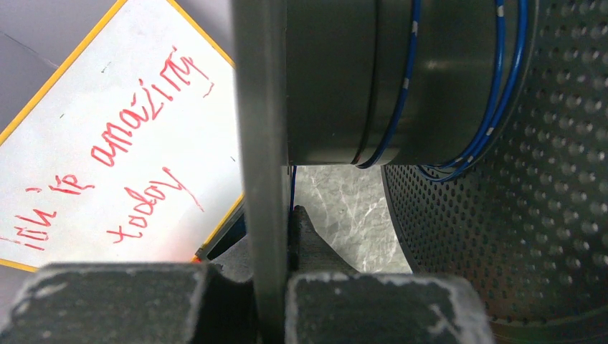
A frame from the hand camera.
please estimate depth for the spot at pixel (160,114)
Answer:
Approx. 38.2 cm.
From where this photo was taken, how far away is the spot at pixel (382,223)?
Answer:
Approx. 47.7 cm.
What's the range from the camera to the spot at pixel (109,49)?
Answer:
Approx. 32.8 cm.
At what distance from the camera does the spot at pixel (68,128) appear?
Answer:
Approx. 33.2 cm.
If I'm looking through this camera, how far away is the spot at pixel (36,171)?
Answer:
Approx. 32.8 cm.
If I'm looking through this camera, how far away is the spot at pixel (163,151)?
Answer:
Approx. 39.9 cm.
I'm wondering how far the spot at pixel (382,223) is from the spot at pixel (80,168).
Answer:
Approx. 40.7 cm.
